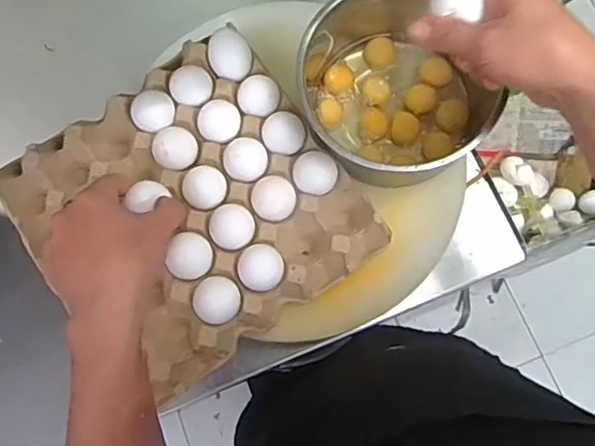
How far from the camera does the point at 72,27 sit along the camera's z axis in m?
0.75

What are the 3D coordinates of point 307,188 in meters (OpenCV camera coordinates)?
(0.008, -0.034, 0.541)

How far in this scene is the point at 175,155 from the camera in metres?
0.54

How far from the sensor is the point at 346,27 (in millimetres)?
611

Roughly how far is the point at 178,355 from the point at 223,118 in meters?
0.23

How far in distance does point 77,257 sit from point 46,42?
45.7cm

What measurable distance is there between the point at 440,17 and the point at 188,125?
261 millimetres

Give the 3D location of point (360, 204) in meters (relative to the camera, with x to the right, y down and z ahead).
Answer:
(0.060, -0.018, 0.552)

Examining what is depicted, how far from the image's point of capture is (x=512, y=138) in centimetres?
95.8

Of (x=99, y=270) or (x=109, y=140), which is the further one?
(x=109, y=140)

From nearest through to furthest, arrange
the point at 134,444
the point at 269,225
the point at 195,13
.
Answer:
the point at 134,444, the point at 269,225, the point at 195,13

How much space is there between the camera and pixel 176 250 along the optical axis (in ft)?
1.72

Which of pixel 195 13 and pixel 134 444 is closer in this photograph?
pixel 134 444

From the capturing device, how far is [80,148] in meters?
0.55

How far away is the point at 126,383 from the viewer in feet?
1.30

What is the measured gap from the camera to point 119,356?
1.296ft

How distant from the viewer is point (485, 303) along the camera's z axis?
1508 mm

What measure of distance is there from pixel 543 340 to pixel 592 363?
119mm

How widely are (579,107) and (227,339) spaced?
1.143ft

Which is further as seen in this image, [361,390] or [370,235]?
[361,390]

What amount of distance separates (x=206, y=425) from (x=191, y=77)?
3.738 ft

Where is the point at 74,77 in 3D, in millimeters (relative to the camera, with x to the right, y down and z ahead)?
(-290, -189, 726)

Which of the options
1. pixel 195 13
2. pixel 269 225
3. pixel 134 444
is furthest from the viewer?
pixel 195 13
